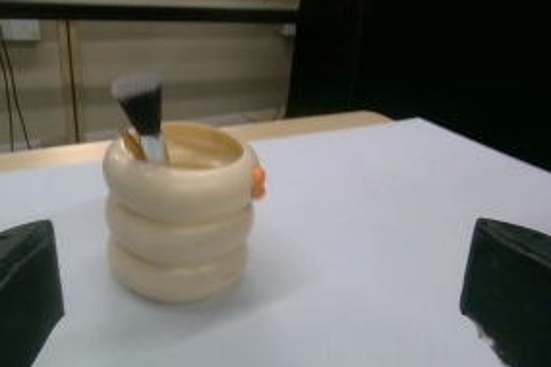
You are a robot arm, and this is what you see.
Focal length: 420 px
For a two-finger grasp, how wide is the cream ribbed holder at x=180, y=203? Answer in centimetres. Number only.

9.3

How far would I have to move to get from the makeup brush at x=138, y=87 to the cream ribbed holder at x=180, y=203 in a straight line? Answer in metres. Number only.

0.067

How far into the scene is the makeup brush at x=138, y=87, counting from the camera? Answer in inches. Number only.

8.3

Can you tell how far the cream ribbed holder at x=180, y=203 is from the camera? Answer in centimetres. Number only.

23.8

